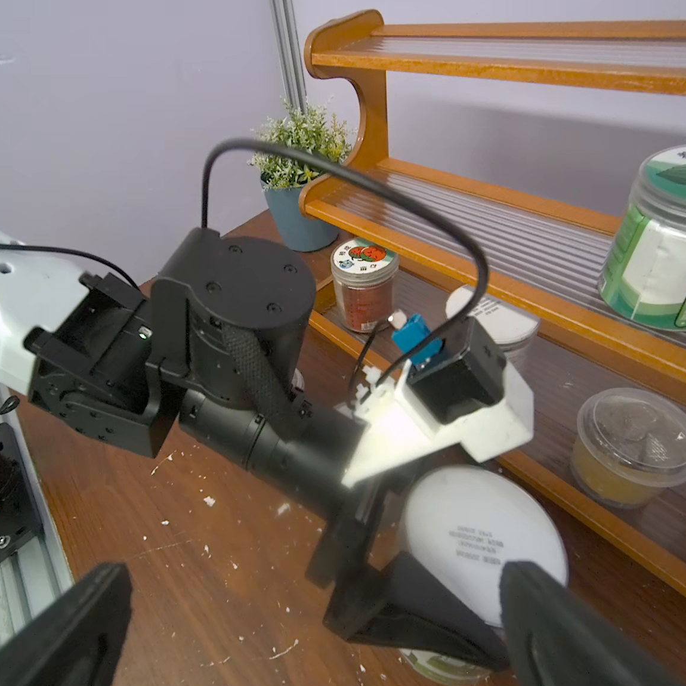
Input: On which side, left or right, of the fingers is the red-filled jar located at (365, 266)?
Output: Right, no doubt.
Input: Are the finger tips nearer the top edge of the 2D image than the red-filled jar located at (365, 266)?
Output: No.
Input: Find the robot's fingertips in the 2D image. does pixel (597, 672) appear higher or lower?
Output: Pixel (597, 672) is lower in the 2D image.
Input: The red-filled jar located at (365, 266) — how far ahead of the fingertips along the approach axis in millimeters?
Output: 409 mm from the fingertips.
